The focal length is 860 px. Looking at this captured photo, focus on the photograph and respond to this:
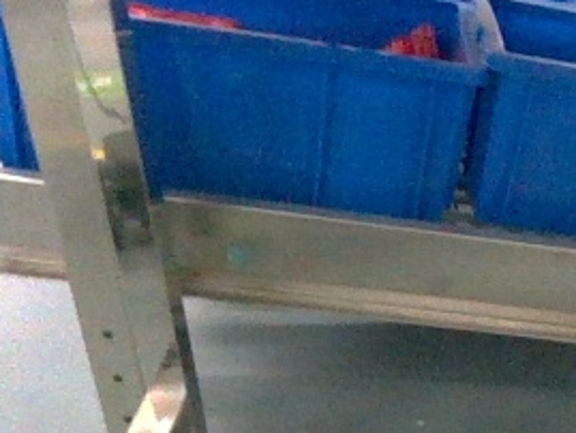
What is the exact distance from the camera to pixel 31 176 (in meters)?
0.869

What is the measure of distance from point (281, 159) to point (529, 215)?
0.837ft

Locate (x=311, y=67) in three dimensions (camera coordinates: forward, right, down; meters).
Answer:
(0.820, 0.024, -0.134)

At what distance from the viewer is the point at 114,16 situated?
26.41 inches

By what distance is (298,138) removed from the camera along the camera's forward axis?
853 millimetres

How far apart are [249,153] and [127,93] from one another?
201 millimetres

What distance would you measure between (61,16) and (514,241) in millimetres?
439

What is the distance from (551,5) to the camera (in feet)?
3.634

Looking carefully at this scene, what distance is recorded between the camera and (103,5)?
0.662 metres

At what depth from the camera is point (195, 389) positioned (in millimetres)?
810

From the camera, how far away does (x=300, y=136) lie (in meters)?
0.851

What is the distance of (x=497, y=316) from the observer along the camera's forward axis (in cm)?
85.3

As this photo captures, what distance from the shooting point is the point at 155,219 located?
73.6 cm

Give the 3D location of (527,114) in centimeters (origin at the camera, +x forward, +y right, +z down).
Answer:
(81.2, 22.8, -9.7)

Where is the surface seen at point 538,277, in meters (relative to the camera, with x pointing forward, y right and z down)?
(0.831, 0.249, 0.060)

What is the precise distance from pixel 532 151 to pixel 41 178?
466 mm
